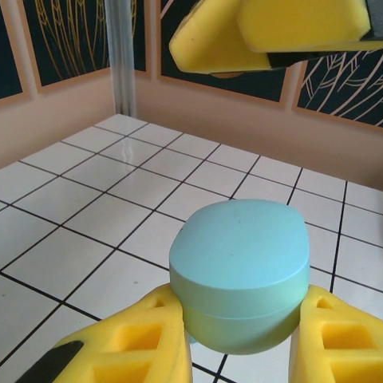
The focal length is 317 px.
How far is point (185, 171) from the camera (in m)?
0.64
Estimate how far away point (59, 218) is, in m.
0.48
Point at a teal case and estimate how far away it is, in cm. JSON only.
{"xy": [240, 275], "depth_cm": 7.3}
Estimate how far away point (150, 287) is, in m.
0.40
